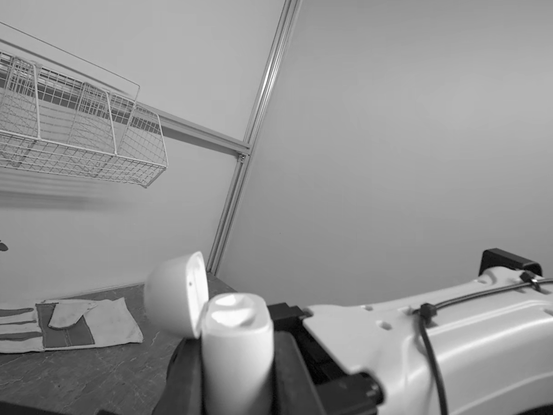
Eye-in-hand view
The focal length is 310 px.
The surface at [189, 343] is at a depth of 0.088 m.
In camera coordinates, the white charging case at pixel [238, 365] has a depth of 0.079 m.
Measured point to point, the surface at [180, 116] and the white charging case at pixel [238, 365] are 0.706 m apart.
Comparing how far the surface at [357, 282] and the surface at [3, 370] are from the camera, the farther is the surface at [357, 282].
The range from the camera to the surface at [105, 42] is 0.496 m.
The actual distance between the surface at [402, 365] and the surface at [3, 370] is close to 0.514 m.
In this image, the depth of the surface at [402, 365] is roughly 0.140 m.
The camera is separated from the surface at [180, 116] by 0.703 m.
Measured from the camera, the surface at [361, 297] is 0.830 m away.
